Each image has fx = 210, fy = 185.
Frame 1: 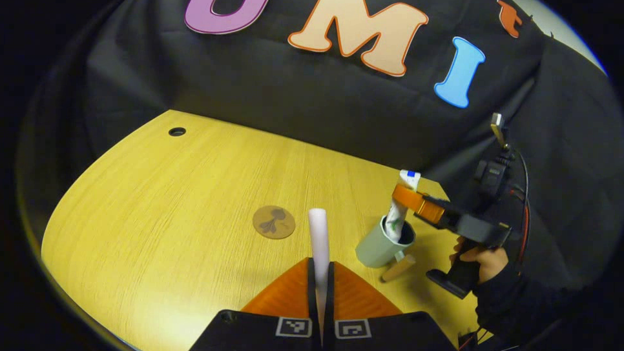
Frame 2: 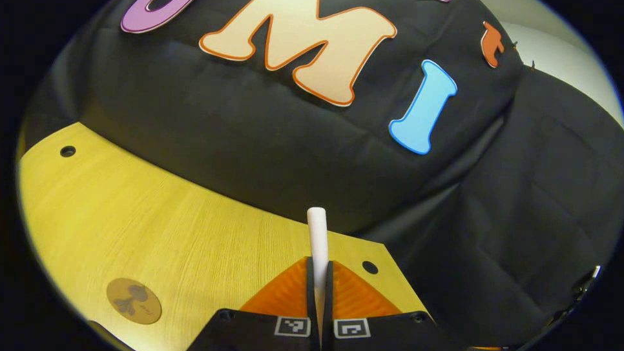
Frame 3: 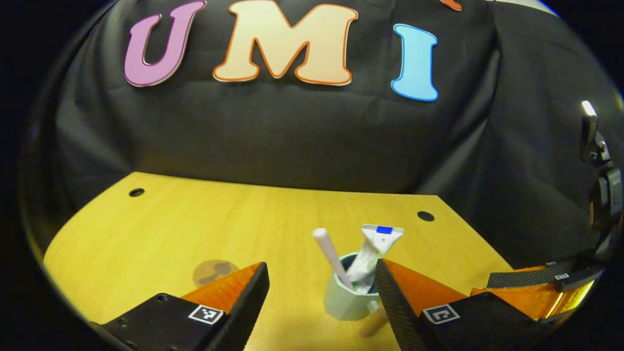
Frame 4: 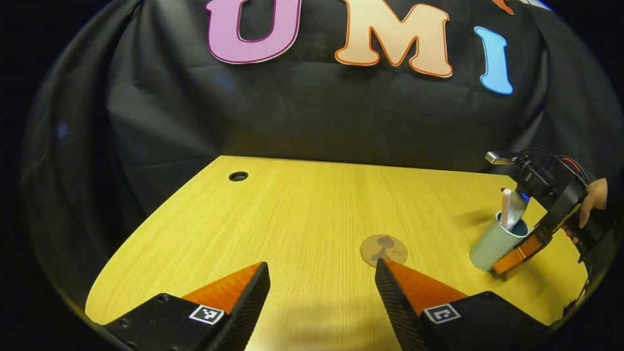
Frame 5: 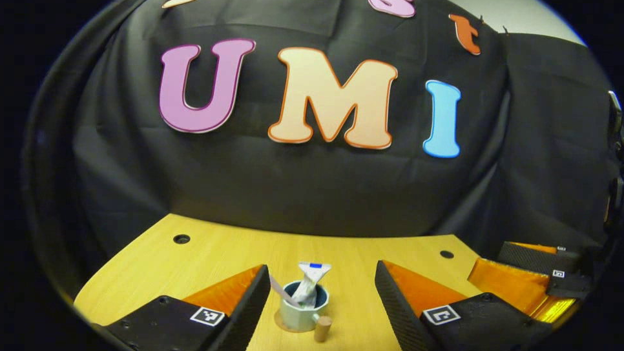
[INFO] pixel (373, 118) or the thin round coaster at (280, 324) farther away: pixel (373, 118)
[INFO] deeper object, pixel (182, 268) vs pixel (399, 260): pixel (399, 260)
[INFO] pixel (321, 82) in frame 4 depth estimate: 504 millimetres
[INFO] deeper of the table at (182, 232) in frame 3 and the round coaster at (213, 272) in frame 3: the table
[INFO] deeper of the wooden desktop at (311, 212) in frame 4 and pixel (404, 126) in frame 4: pixel (404, 126) in frame 4
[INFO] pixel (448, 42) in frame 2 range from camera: 372 millimetres
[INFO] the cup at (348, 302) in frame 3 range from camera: 210 millimetres
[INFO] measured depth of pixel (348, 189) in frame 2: 536 millimetres
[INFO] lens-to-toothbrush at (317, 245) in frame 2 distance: 133 millimetres
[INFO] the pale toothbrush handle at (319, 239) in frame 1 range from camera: 132 millimetres
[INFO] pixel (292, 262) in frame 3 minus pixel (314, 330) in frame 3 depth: 137 millimetres
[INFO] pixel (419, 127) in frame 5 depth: 557 millimetres
